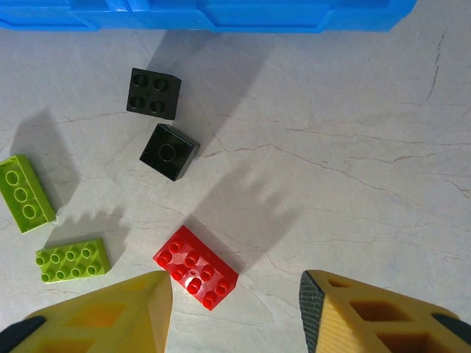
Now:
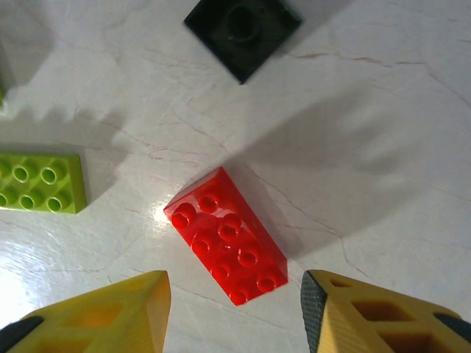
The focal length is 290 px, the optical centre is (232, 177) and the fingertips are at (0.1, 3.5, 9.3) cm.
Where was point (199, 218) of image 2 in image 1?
[172, 257]
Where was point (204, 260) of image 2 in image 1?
[181, 283]
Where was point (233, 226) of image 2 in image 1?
[192, 257]
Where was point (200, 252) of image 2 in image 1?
[178, 278]
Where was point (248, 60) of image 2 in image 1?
[174, 169]
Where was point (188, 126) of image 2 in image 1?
[158, 206]
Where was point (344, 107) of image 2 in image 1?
[239, 175]
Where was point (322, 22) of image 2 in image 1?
[213, 136]
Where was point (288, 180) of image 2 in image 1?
[222, 224]
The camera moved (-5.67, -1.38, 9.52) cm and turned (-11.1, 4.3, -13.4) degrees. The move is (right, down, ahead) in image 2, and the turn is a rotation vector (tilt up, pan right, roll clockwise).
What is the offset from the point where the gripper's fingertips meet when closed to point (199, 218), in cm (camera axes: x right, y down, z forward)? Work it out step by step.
In image 1: (172, 257)
Lens distortion: small
Corrected for the turn = (172, 257) rotated by (11.1, -4.3, 13.4) degrees = (141, 182)
Parallax in x = 141 − 199 = -58 px
Pixels from centre = 141 − 232 = -91 px
Depth = (focal length × move right − pixels from centre × move ahead) ÷ parallax = (290 × (-5.67) − (-91) × 9.52) ÷ (-58) = (-1644.3 − (-866.32)) ÷ (-58) = -777.98 ÷ (-58) = 13.4 cm
Right of the camera = (x − centre x) × depth ÷ focal length = (199 − 232) × 13.4 ÷ 290 = -1.5 cm
Down from the camera = (y − centre y) × depth ÷ focal length = (218 − 177) × 13.4 ÷ 290 = 1.9 cm
Offset = (right, down, depth) − fingertips = (-1.5, 1.9, 13.4) − (0.1, 3.5, 9.3) = (-1.6, -1.6, 4.1) cm
Between the fingers? no
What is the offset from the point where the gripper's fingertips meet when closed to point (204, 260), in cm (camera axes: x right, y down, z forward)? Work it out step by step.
In image 1: (181, 283)
Lens distortion: small
Corrected for the turn = (181, 283) rotated by (11.1, -4.3, 13.4) degrees = (145, 208)
Parallax in x = 145 − 204 = -59 px
Pixels from centre = 145 − 232 = -87 px
Depth = (focal length × move right − pixels from centre × move ahead) ÷ parallax = (290 × (-5.67) − (-87) × 9.52) ÷ (-59) = (-1644.3 − (-828.24)) ÷ (-59) = -816.06 ÷ (-59) = 13.8 cm
Right of the camera = (x − centre x) × depth ÷ focal length = (204 − 232) × 13.8 ÷ 290 = -1.3 cm
Down from the camera = (y − centre y) × depth ÷ focal length = (260 − 177) × 13.8 ÷ 290 = 3.9 cm
Offset = (right, down, depth) − fingertips = (-1.3, 3.9, 13.8) − (0.1, 3.5, 9.3) = (-1.4, 0.4, 4.5) cm
Between the fingers? no
